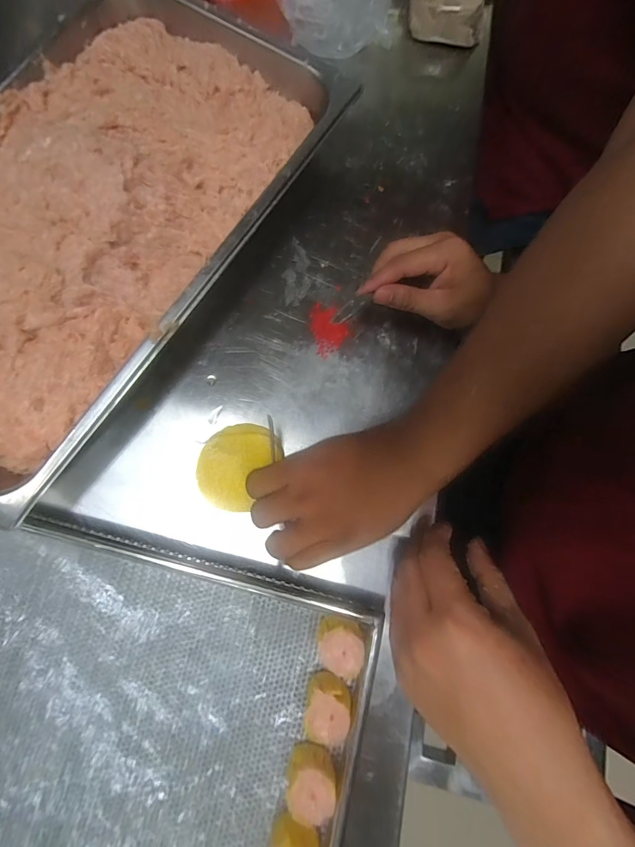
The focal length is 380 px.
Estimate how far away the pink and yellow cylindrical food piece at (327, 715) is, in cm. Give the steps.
Opposite edges: (333, 674), (323, 746)
Physical span ≈ 5.8 cm
Span in pixels = √((333 - 323)² + (746 - 674)²) = 73 px
Distance from the camera = focal length × physical span / span in pixels = 380 × 5.8 / 73 = 30.2 cm
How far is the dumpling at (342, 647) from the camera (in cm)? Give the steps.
Opposite edges: (349, 619), (349, 685)
Physical span ≈ 5.3 cm
Span in pixels = 685 - 619 = 66 px
Distance from the camera = focal length × physical span / span in pixels = 380 × 5.3 / 66 = 30.5 cm
